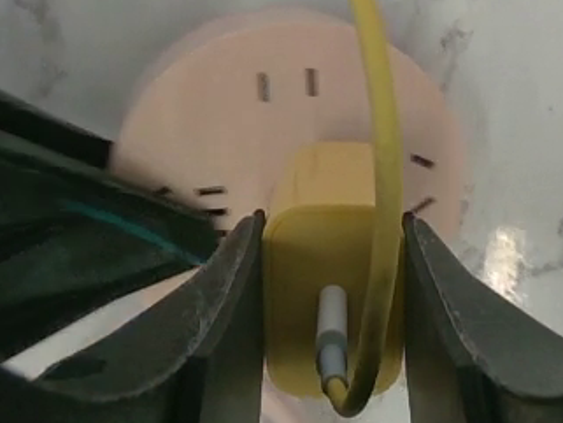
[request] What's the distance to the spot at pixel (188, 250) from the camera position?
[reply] 0.183 meters
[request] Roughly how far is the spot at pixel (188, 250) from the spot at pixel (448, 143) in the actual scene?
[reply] 0.079 meters
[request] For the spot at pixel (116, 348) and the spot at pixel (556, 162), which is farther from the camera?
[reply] The spot at pixel (556, 162)
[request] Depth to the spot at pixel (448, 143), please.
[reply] 0.196 meters
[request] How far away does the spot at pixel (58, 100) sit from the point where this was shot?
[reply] 0.250 meters
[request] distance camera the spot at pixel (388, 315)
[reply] 0.129 meters
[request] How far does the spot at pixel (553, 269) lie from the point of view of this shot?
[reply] 0.224 meters
